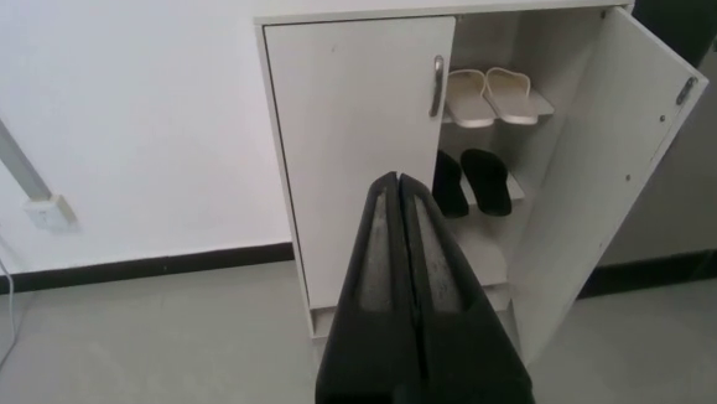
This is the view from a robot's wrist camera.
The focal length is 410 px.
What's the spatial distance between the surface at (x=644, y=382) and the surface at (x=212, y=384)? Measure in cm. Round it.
Roughly 115 cm in a straight line.
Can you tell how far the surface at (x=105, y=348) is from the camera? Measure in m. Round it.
Depth: 1.13 m.
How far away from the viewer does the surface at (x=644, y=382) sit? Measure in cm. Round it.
Somewhere near 107 cm.
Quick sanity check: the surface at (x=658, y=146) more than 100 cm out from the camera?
No.
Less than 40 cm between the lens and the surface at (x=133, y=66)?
No.
